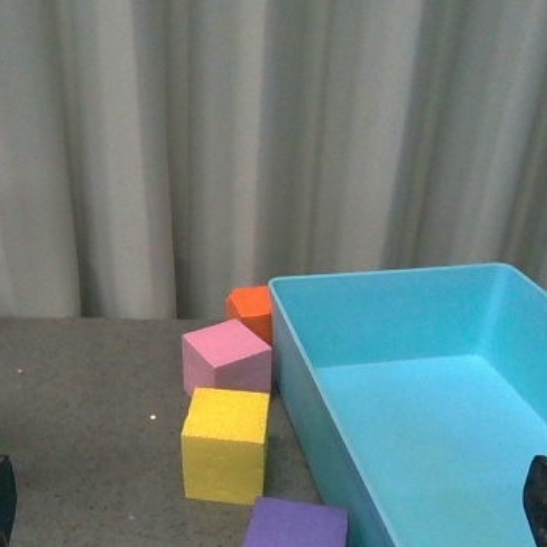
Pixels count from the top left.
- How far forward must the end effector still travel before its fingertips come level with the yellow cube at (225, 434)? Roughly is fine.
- Approx. 27 cm.
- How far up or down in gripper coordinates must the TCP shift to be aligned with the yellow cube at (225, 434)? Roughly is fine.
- Down: 21 cm.
